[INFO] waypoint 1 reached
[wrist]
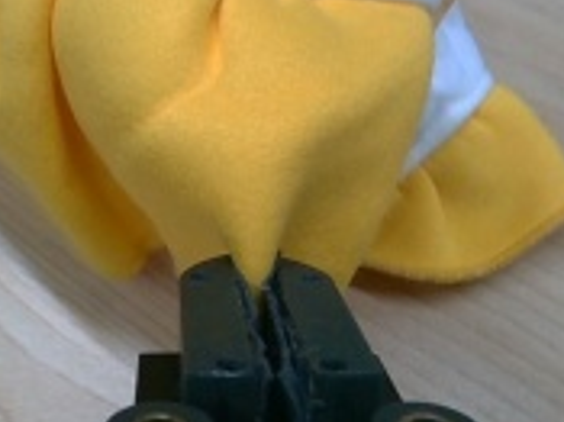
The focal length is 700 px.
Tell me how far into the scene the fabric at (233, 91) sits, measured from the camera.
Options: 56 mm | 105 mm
105 mm
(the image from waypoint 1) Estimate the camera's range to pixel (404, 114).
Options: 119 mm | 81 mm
119 mm
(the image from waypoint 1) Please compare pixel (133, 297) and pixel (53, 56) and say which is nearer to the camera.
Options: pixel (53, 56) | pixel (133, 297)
pixel (53, 56)
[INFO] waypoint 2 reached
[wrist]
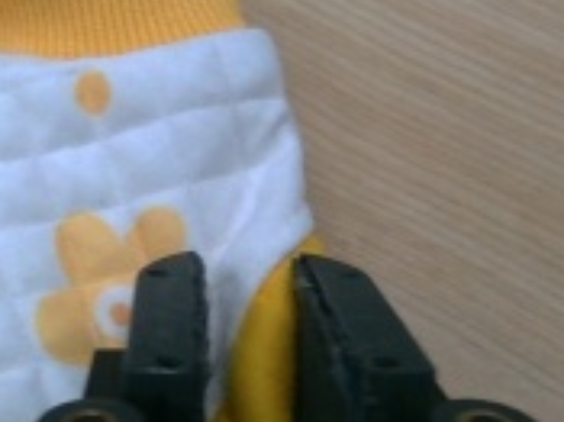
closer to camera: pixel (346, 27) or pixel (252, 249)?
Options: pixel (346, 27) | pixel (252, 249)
pixel (252, 249)
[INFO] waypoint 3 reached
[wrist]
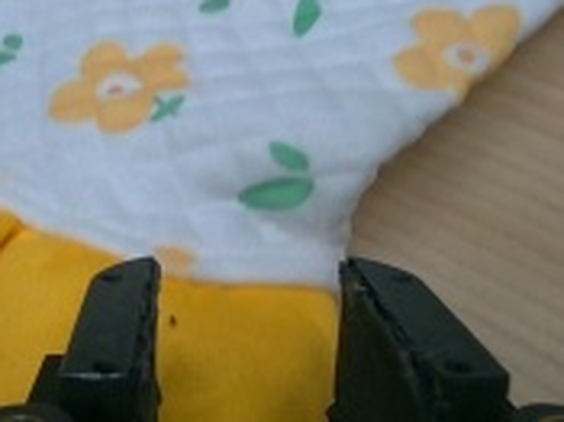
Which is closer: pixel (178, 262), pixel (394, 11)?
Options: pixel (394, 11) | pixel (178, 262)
pixel (178, 262)
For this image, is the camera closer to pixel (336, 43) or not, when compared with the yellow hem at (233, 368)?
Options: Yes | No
No
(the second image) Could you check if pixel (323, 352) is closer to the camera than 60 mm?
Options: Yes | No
No
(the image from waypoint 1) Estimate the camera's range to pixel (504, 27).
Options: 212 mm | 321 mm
212 mm
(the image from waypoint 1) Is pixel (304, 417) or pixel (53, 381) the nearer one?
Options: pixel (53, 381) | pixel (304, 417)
pixel (304, 417)
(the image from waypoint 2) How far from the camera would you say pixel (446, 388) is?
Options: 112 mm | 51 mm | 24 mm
112 mm
